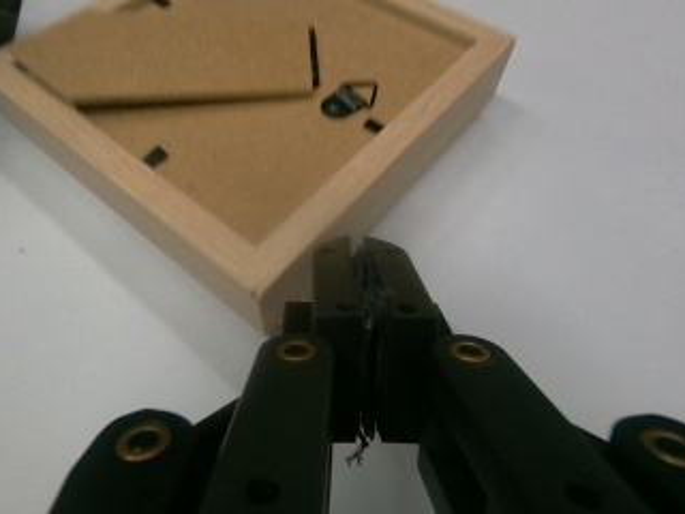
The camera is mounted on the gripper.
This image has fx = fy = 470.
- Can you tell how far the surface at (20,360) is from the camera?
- It's 11.7 cm away.
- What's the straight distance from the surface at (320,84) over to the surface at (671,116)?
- Just about 13.6 cm.
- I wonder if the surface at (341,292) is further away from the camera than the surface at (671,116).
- no
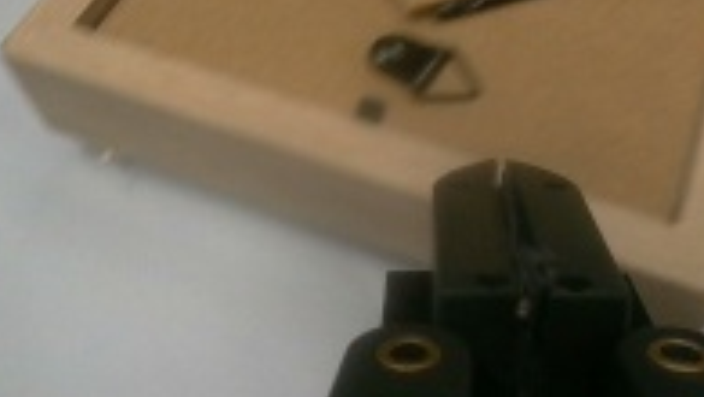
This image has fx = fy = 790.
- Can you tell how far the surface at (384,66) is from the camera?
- It's 14.4 cm away.
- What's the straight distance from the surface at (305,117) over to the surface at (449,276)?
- Just about 6.3 cm.
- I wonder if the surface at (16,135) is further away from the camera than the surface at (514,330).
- yes
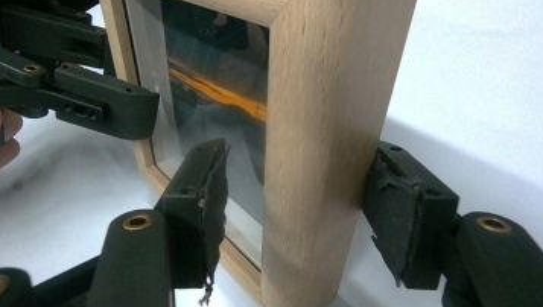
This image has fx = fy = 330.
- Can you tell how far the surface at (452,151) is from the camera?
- It's 16.2 cm away.
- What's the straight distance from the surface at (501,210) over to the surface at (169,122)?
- Just about 14.6 cm.
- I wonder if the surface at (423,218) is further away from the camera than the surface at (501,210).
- no
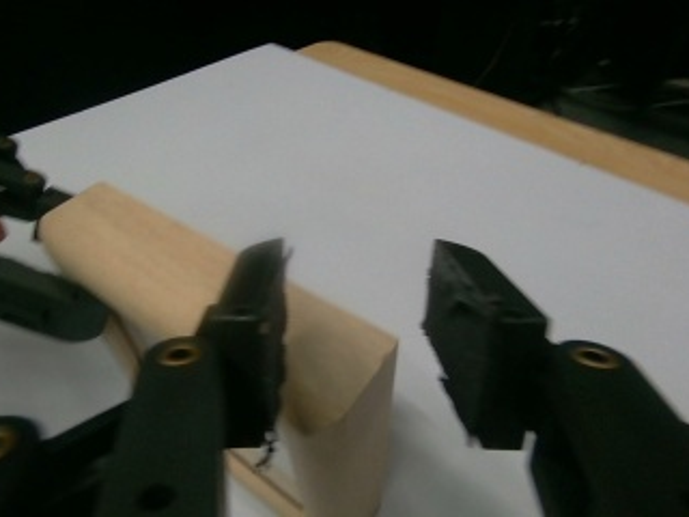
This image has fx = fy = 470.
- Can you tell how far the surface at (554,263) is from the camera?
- It's 30.2 cm away.
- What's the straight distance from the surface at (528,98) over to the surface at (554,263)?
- Just about 156.5 cm.
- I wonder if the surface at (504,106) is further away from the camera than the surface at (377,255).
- yes
